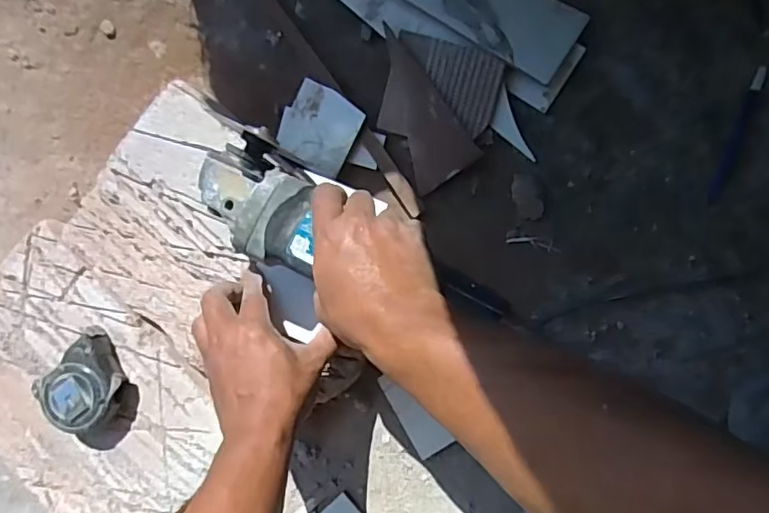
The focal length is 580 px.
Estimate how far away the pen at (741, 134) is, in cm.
54.2
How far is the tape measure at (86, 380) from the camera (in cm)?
53.3
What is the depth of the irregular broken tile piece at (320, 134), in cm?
58.6
